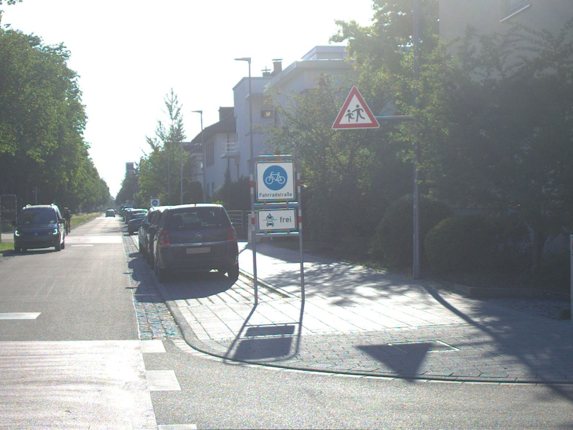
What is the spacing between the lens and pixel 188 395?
33.0 ft

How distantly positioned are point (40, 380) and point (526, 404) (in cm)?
429

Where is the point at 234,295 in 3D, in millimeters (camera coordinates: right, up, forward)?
(-913, -1413, 21709)

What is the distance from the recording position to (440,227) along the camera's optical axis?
2443 cm

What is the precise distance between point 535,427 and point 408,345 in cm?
459

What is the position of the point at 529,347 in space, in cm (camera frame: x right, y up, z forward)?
(245, -132, 1237)

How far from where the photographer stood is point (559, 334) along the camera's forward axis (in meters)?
13.3

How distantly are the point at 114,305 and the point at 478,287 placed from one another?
237 inches

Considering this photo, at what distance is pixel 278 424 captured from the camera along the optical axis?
858 cm

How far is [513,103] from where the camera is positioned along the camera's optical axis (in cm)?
1977

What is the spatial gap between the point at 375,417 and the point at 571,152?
10.7 metres

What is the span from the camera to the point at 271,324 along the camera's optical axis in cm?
1602

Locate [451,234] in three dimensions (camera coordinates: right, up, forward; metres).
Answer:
(2.91, -0.35, 21.79)

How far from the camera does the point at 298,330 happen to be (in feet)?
49.6

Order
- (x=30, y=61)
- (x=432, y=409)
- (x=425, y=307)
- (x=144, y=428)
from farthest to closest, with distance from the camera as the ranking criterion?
(x=30, y=61), (x=425, y=307), (x=432, y=409), (x=144, y=428)

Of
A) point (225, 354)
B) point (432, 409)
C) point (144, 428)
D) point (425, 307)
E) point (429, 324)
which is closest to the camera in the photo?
point (144, 428)

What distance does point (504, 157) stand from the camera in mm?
19414

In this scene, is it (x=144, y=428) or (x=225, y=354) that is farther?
(x=225, y=354)

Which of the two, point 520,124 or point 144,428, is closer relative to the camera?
point 144,428

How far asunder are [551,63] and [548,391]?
36.9 ft

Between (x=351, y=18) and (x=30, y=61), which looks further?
(x=30, y=61)

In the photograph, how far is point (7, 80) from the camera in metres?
54.5

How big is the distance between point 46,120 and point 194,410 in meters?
48.3
